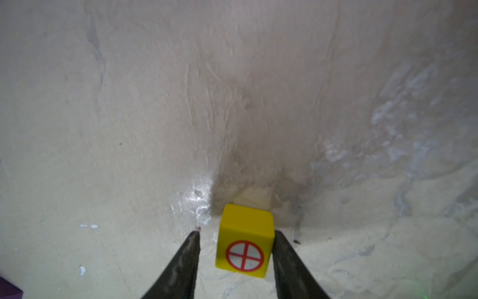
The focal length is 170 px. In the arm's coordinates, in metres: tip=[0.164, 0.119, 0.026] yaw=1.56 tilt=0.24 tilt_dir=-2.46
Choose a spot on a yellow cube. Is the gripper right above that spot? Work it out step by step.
Yellow cube: at (246, 238)
Where the gripper would land: (234, 243)
Error right in the image ≈ 0.007 m
Error up in the image ≈ 0.009 m
Image right, in the arm's axes = (cos(yaw), sin(yaw)) = (cos(1.56), sin(1.56)) = (0.011, 1.000)
Image up, in the arm's axes = (-sin(yaw), cos(yaw)) = (-1.000, 0.011)
Move = error right × image right + error up × image up = 0.007 × (0.011, 1.000) + 0.009 × (-1.000, 0.011) = (-0.009, 0.007) m
Target = tip + move = (0.164, 0.119) + (-0.009, 0.007) = (0.155, 0.126) m
Distance to move = √((-0.009)² + 0.007²) = 0.011 m
Lined up (within 0.02 m)? 0.011 < 0.02, so yes
